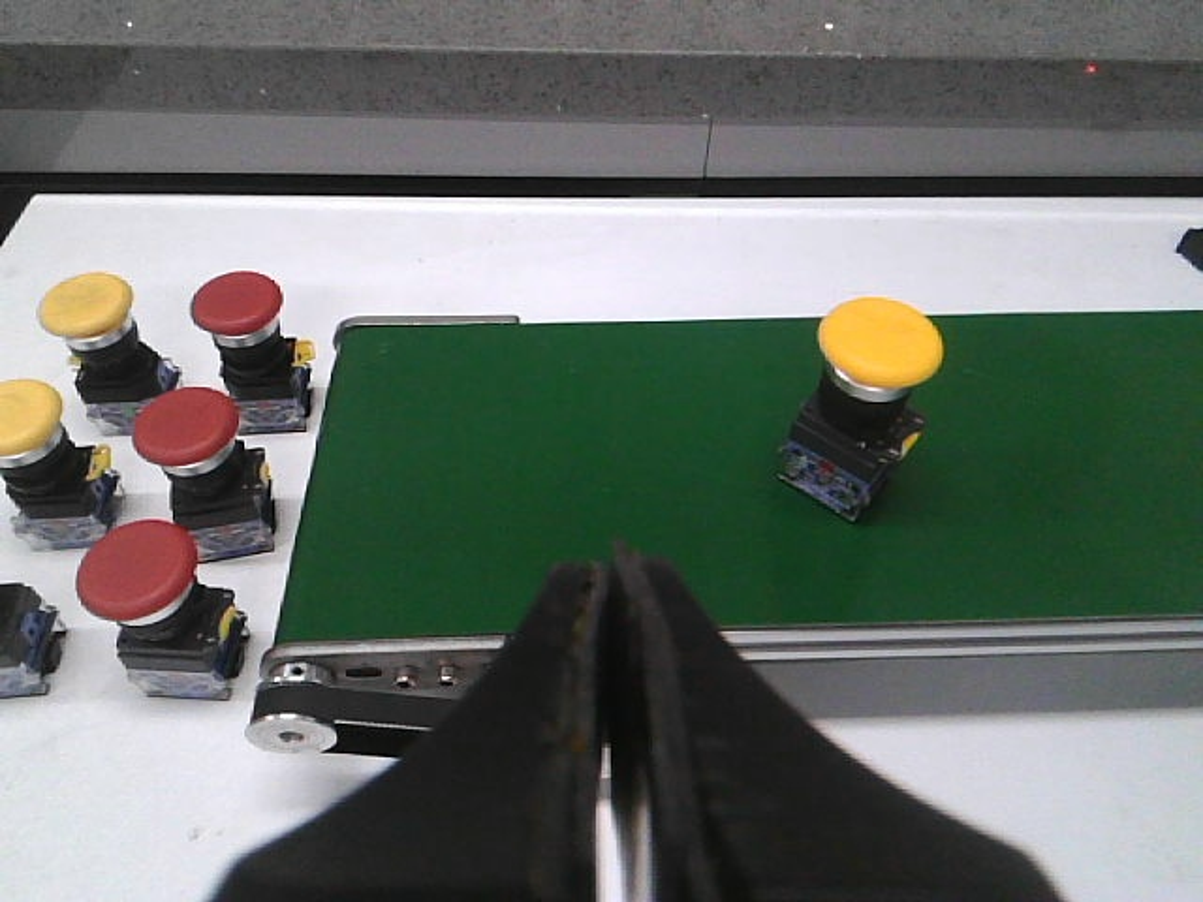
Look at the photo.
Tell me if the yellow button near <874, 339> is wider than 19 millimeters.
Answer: yes
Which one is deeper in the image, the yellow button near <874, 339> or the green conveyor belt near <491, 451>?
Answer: Given the green conveyor belt near <491, 451> and the yellow button near <874, 339>, the farther one from the lens is the green conveyor belt.
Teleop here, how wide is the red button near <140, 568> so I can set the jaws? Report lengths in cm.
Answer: Side to side, the width of the red button near <140, 568> is about 3.8 centimeters.
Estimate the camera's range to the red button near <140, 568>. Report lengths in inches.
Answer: The range from the camera to the red button near <140, 568> is 12.3 inches.
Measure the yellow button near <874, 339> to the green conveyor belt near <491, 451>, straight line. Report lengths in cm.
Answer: From the yellow button near <874, 339> to the green conveyor belt near <491, 451> it is 14.9 centimeters.
